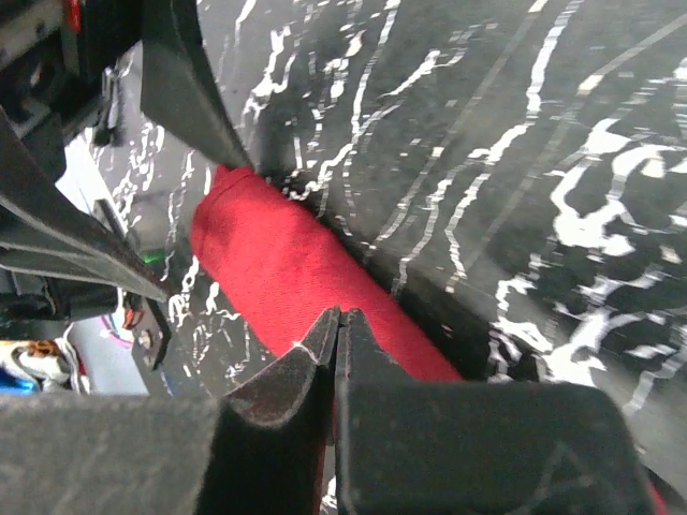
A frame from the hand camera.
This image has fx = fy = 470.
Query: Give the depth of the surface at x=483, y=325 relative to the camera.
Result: That's 19.0 cm.
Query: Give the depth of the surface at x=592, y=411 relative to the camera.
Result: That's 3.3 cm.
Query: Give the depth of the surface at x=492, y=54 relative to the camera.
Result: That's 17.0 cm.
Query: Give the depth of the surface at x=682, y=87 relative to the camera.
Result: That's 12.9 cm.
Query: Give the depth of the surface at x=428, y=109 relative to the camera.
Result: That's 19.4 cm.
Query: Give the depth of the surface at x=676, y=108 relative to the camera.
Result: That's 13.1 cm.
